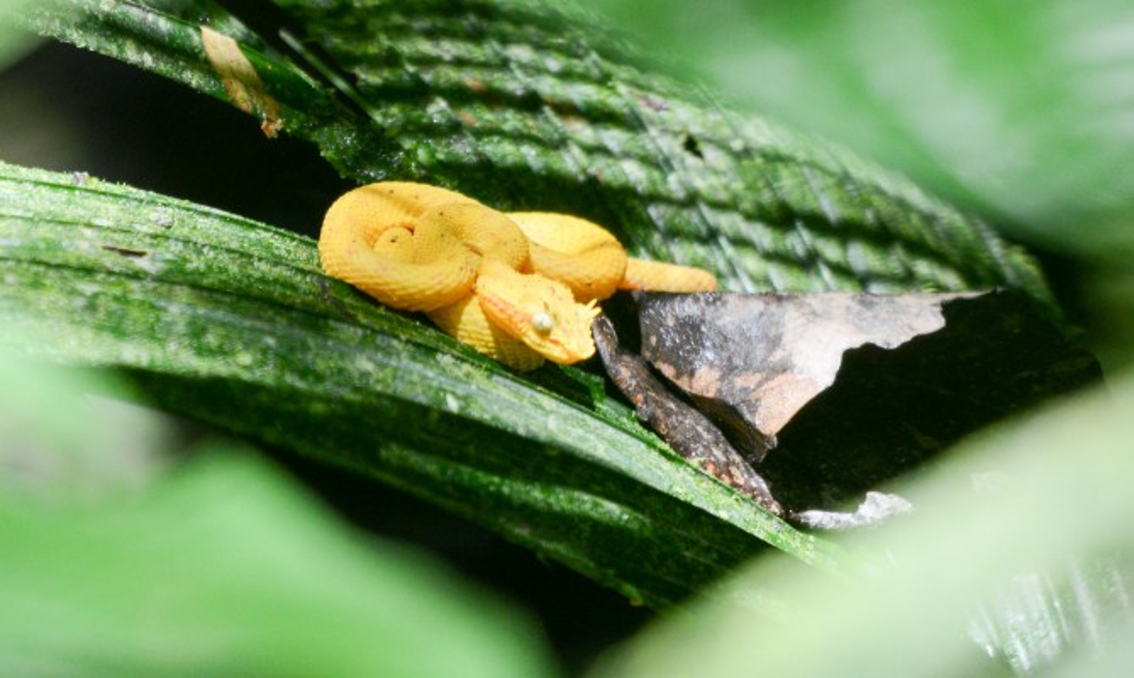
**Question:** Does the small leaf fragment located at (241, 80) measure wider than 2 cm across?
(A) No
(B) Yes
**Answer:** (A) No

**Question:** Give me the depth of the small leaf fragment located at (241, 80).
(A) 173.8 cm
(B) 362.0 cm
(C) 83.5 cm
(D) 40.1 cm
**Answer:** (D) 40.1 cm

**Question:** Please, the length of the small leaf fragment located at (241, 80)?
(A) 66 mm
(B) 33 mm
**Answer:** (B) 33 mm

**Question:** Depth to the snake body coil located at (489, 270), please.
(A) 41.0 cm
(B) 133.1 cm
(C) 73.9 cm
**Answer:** (A) 41.0 cm

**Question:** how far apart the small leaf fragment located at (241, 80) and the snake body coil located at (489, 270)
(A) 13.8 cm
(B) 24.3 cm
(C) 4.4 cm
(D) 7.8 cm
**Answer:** (D) 7.8 cm

